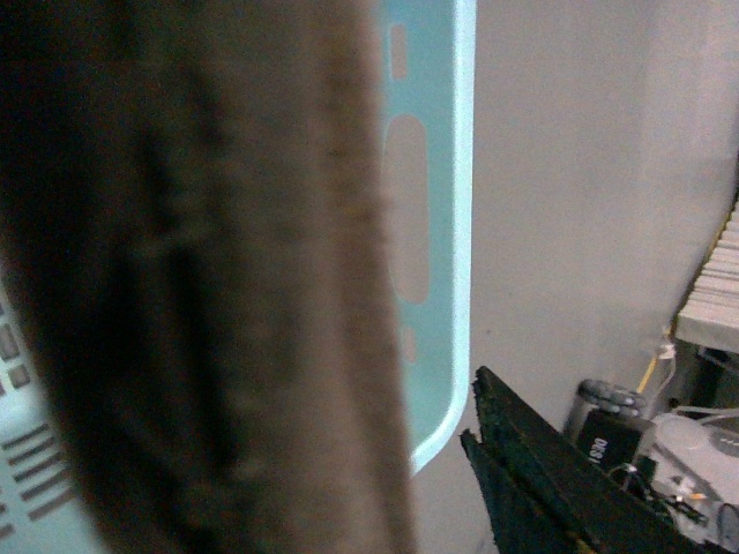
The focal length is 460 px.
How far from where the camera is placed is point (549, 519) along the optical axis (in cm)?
7.1

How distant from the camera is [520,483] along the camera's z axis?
0.079 meters
